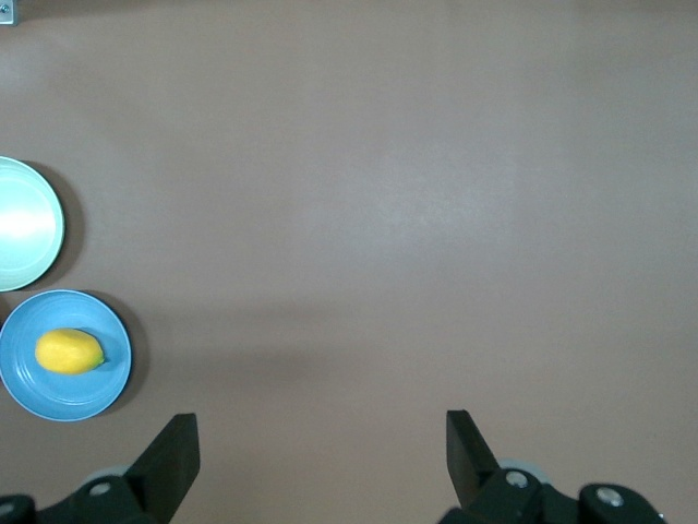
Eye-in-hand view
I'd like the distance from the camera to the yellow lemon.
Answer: Roughly 59.7 centimetres
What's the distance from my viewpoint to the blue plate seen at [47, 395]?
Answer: Roughly 64.3 centimetres
